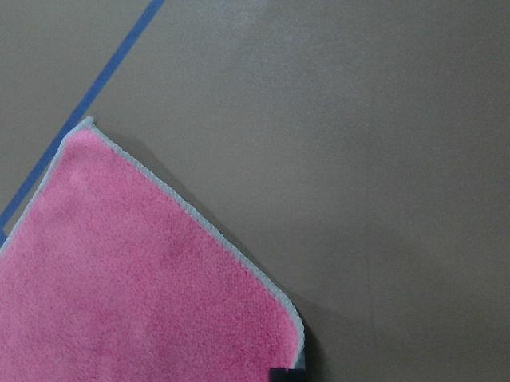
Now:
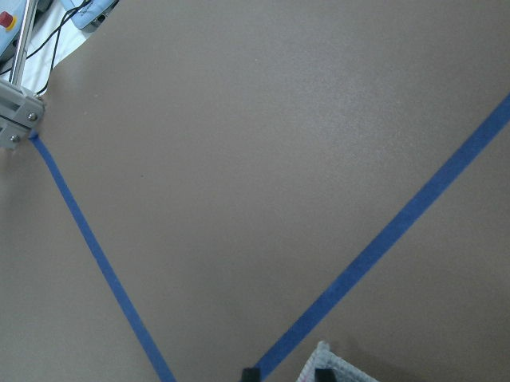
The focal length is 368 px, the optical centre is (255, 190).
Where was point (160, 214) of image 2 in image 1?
out of view
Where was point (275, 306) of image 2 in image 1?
[49, 124]
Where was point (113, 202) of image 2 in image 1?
out of view
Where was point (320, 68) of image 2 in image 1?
out of view
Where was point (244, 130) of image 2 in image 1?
out of view
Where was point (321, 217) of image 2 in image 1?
[82, 48]
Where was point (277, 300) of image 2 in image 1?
[51, 119]
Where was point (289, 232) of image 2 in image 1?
[61, 65]
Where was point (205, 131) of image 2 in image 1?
out of view
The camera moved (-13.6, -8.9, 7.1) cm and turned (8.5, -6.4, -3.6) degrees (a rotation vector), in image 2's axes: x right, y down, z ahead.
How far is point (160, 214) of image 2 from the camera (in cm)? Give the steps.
Match in image 1: out of view, so can't triangulate
Depth ~ 30.1 cm
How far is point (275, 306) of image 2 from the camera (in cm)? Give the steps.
Match in image 1: (49, 124)
Lens distortion: small
With the camera's turn undone = (49, 124) rotated by (-8.5, 6.4, 3.6) degrees = (105, 171)
Disparity in x = 105 - 275 = -170 px
Pixels from centre = 105 - 255 = -150 px
Depth = (focal length * move right - pixels from centre * move ahead) / disparity = (368 * (-13.6) - (-150) * 7.1) / (-170) = (-5004.8 - (-1065)) / (-170) = -3939.8 / (-170) = 23.2 cm
